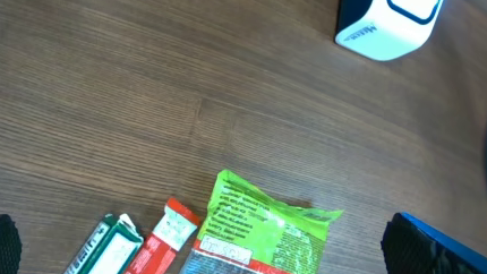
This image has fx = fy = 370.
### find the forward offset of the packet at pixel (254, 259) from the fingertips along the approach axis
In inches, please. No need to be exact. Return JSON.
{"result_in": 6}

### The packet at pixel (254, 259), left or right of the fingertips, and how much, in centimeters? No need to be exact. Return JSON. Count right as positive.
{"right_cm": 4}

